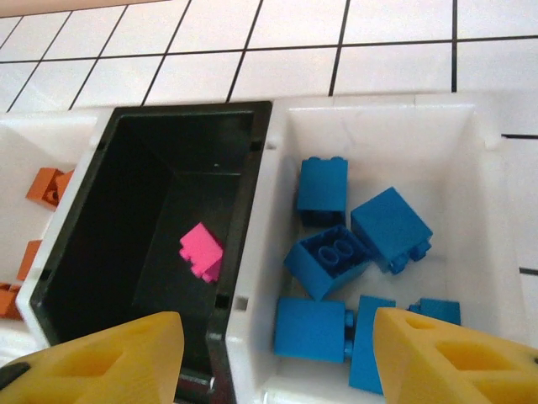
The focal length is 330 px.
Operator: Gust hitting the black container seen at (171,168) on its outward-facing side: would it move left or right in the photo?
A) left
B) right
Robot: B) right
Operator: Suppose the blue lego seen at (385,222) leans over sideways onto the pink brick seen at (200,250). Which side of the blue lego seen at (385,222) should be propped, left or right, camera's view?
A) left
B) right
Robot: A) left
Operator: Would a hand coming straight in from the right edge of the frame pass the pink brick seen at (200,250)'s horizontal position before reaching the blue lego seen at (385,222)'s?
A) no
B) yes
Robot: A) no
